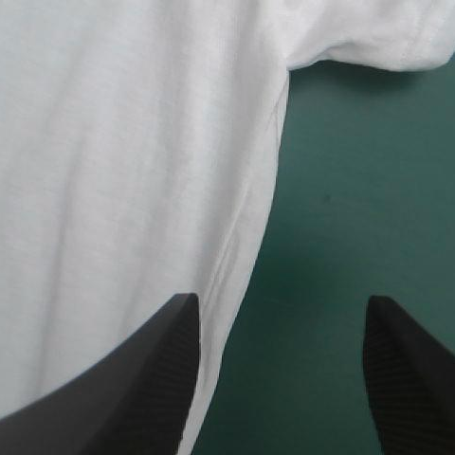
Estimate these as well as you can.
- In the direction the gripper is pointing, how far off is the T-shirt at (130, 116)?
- about 104mm
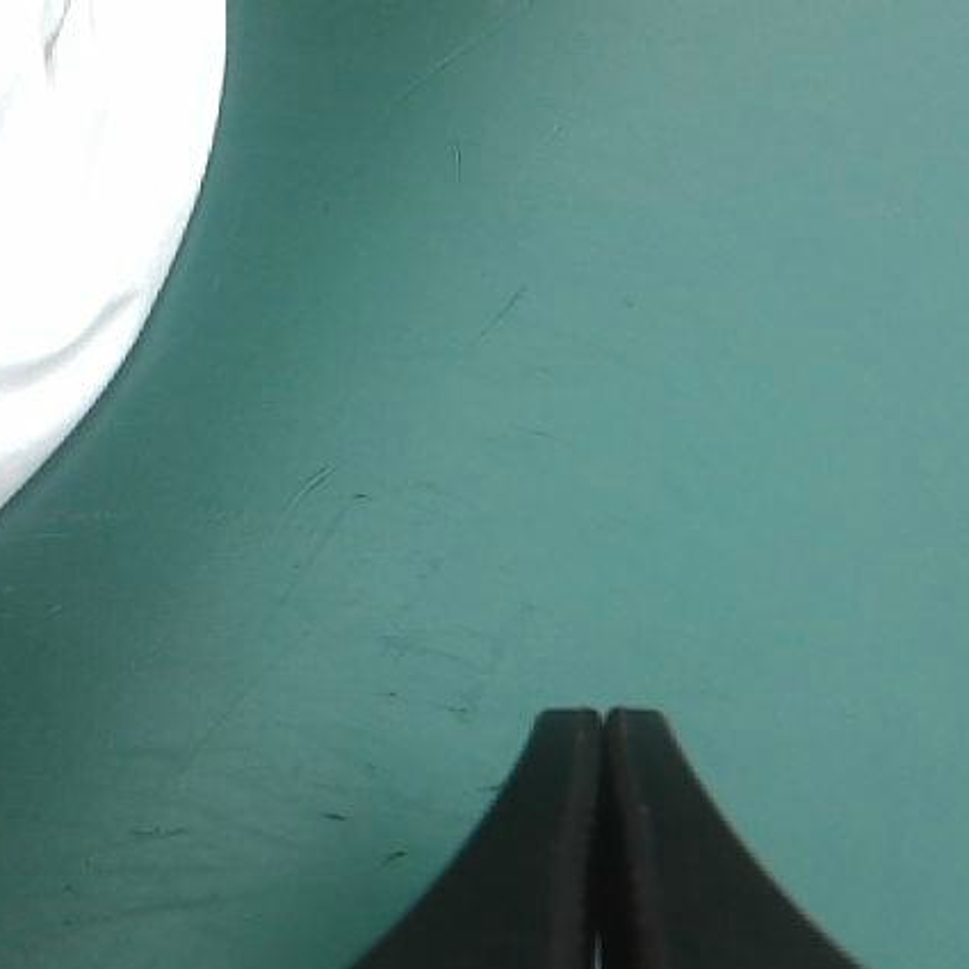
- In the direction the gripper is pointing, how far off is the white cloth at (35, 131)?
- about 239mm
